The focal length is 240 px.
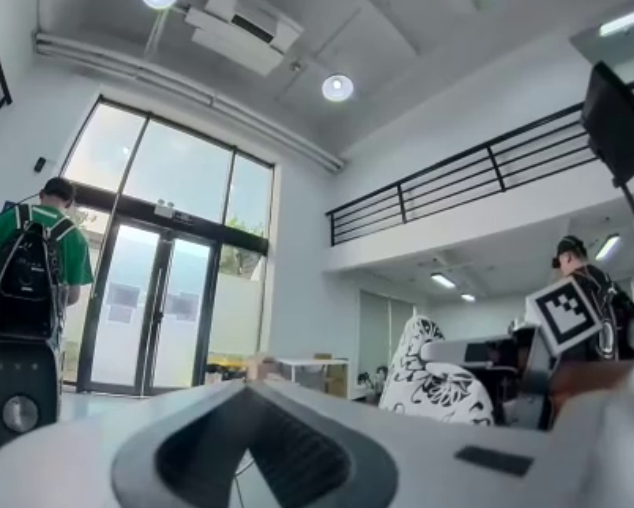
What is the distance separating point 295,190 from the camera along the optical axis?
181.75 inches

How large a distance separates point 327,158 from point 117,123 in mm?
4083

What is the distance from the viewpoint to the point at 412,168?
159.61 inches

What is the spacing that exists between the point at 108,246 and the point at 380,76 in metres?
5.577

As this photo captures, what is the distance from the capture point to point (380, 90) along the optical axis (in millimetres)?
4554

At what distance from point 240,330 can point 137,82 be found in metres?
4.356

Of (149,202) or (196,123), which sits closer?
(149,202)

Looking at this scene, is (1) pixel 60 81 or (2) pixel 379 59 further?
(2) pixel 379 59

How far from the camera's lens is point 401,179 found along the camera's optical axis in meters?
4.047

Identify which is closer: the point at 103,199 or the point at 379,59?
the point at 103,199

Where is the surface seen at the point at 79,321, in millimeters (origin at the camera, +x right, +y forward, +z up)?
(-2743, 1837, -809)

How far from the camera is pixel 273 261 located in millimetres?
3905

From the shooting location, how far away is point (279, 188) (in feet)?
14.259

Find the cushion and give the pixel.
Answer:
[432,374]

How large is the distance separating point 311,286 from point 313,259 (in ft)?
1.690

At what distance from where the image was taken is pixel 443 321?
24.323ft

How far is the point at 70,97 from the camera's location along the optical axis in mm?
1834

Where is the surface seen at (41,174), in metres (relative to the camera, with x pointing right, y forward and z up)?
(-3.155, 1.542, 1.050)
